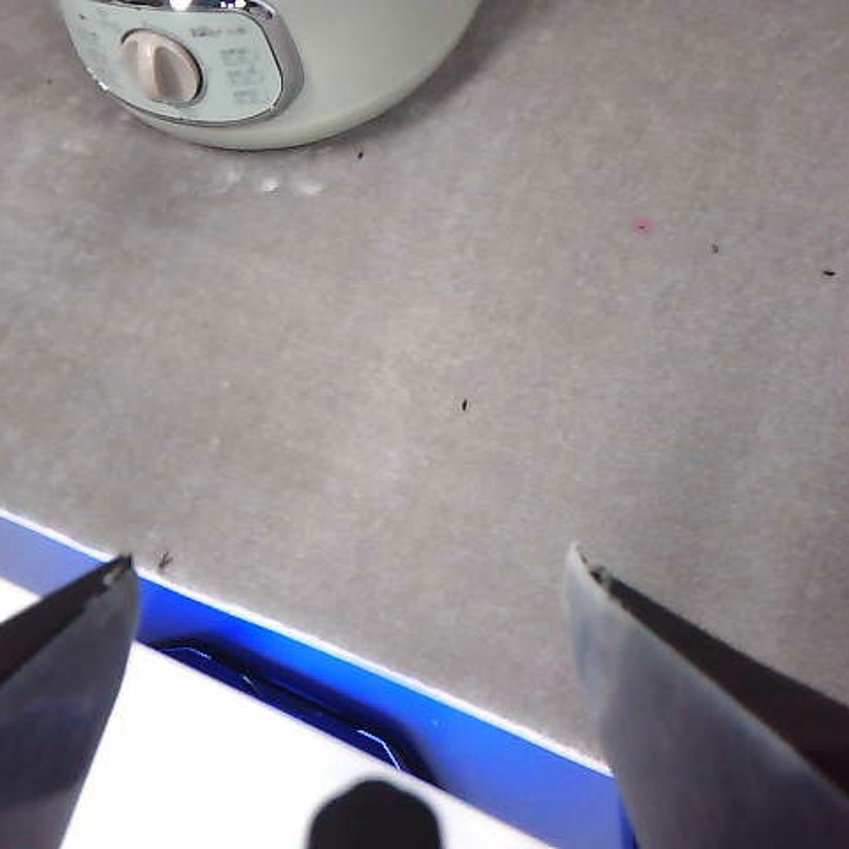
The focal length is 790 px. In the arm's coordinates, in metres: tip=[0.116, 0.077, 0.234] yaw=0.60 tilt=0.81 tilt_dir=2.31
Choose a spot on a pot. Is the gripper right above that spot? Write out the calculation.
Pot: pixel (271, 61)
Spot straight below the gripper: (430, 703)
Error right in the image ≈ -0.064 m
Error up in the image ≈ 0.275 m
Image right, in the arm's axes = (cos(yaw), sin(yaw)) = (cos(0.60), sin(0.60)) = (0.825, 0.565)
Image up, in the arm's axes = (-sin(yaw), cos(yaw)) = (-0.565, 0.825)
Move = error right * image right + error up * image up = -0.064 * (0.825, 0.565) + 0.275 * (-0.565, 0.825) = (-0.208, 0.191) m
New position = tip + move = (0.116, 0.077) + (-0.208, 0.191) = (-0.092, 0.268) m
Length of the move = sqrt((-0.208)^2 + 0.191^2) = 0.282 m
Lined up (within 0.02 m)? 0.282 >= 0.02, so no
